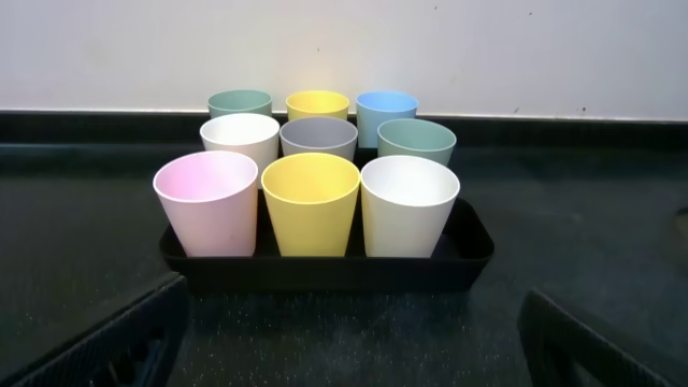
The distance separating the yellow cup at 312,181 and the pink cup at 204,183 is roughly 8.7 cm.
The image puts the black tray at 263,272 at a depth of 26.3 cm.
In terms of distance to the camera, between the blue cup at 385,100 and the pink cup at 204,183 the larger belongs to the blue cup.
